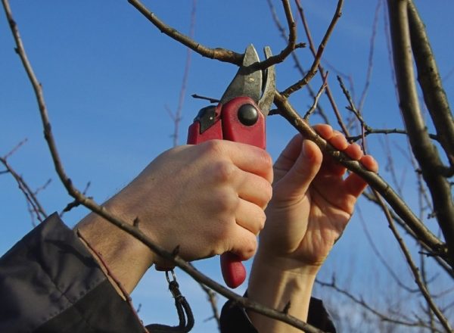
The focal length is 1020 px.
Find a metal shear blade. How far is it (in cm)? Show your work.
Position in the image: (253, 82)
Edge pixels: (253, 45), (263, 114)
Size in the image = √((263 − 253)² + (114 − 45)²) = 70 px
Physical size ≈ 5.9 cm
Distance from the camera = focal length × physical size / size in the image = 1020 × 5.9 / 70 = 86.0 cm
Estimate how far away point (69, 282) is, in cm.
70.4
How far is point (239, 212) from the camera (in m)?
0.757
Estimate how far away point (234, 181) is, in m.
0.755
